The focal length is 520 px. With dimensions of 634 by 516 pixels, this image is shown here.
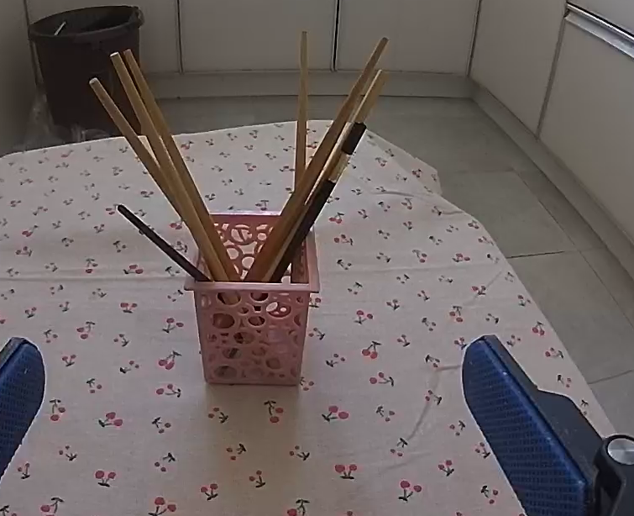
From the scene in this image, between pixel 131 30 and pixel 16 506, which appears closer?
pixel 16 506

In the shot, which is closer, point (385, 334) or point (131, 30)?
point (385, 334)

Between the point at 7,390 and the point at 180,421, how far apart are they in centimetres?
26.7

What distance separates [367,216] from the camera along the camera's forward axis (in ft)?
1.71

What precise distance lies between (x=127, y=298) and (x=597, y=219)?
0.95 m

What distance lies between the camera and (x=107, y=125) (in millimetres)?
1036

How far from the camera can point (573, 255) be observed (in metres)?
0.94

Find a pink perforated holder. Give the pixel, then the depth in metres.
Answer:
(257, 316), 0.321 metres

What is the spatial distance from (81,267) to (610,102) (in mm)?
935

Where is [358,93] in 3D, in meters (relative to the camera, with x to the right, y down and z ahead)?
(0.027, -0.099, 0.304)

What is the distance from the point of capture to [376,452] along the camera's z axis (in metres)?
0.33

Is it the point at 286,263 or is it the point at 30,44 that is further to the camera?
the point at 30,44

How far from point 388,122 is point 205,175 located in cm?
87.5

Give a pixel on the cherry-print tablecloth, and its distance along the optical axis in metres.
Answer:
(173,459), 0.313 metres

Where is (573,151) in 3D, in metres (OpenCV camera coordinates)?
(0.555, -0.211, 1.000)

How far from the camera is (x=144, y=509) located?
282 mm

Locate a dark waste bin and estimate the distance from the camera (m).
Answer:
(86,55), 0.915 m

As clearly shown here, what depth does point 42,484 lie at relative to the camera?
279mm

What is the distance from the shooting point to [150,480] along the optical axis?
0.979ft

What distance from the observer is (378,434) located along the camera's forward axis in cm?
34.3
